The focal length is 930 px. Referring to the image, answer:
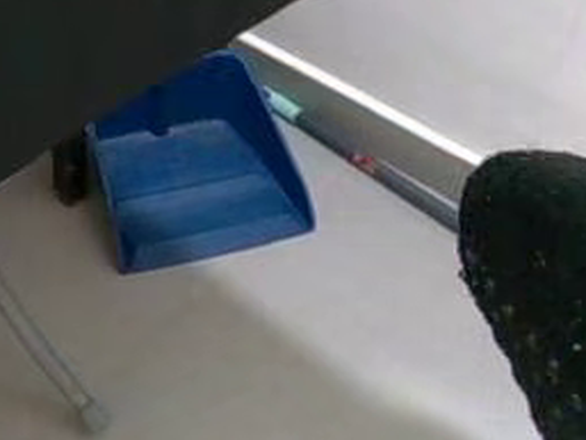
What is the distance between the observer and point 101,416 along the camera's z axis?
3.127ft

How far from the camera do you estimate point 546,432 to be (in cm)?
9.3

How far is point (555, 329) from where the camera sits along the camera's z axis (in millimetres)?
91

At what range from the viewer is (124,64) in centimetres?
34.6

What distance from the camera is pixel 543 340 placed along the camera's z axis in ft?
0.30

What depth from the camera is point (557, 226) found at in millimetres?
92

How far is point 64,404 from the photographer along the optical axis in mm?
957

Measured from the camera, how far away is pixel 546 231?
0.306ft

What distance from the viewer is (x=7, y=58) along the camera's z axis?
0.30 metres
